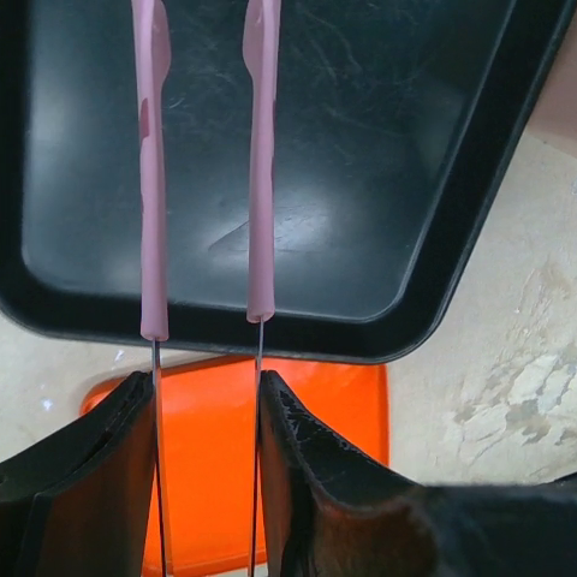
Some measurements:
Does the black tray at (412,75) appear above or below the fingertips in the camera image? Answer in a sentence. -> In the camera image, the black tray at (412,75) is above the fingertips.
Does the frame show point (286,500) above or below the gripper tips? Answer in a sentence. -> Point (286,500) appears below the gripper tips in the frame.
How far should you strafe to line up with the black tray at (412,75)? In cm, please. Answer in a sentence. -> I need to move sideways to line up with the black tray at (412,75), and the move is 9.3 cm right.
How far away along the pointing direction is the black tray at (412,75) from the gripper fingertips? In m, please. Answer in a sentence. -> The forward offset of the black tray at (412,75) from the gripper's fingertips along the gripper's pointing direction is 0.162 m.
